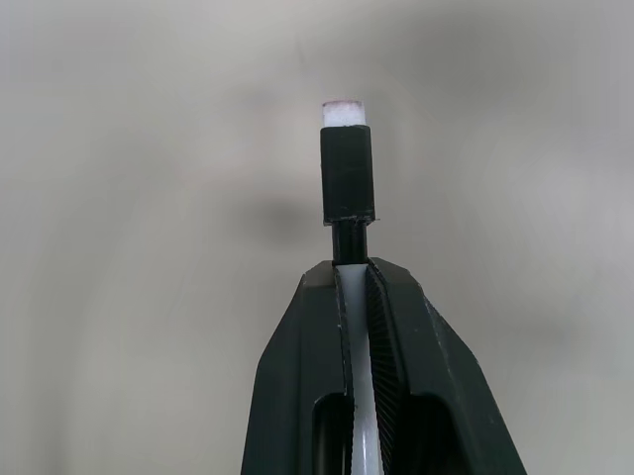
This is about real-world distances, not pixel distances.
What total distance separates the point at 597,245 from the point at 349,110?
9.2 cm

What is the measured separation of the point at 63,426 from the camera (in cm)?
14.9

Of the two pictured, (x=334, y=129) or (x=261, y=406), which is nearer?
(x=261, y=406)

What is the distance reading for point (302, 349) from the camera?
64 mm

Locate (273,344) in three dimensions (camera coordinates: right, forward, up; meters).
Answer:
(-0.008, 0.068, -0.018)

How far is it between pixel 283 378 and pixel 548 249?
4.08 inches

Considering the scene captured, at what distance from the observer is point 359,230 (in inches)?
3.69

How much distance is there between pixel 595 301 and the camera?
4.71 inches

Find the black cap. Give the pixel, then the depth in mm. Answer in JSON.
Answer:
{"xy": [349, 188], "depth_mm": 93}

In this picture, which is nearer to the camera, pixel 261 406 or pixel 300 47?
pixel 261 406

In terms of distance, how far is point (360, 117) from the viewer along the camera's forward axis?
0.098 meters

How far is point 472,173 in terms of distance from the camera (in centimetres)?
13.0

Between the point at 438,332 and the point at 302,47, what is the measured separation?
0.396ft

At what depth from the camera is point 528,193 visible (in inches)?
5.06

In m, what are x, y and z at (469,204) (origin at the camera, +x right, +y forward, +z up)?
(0.050, 0.129, 0.012)

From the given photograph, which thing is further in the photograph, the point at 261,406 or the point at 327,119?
the point at 327,119

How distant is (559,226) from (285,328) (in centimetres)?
10.3

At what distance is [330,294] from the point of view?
7.4cm
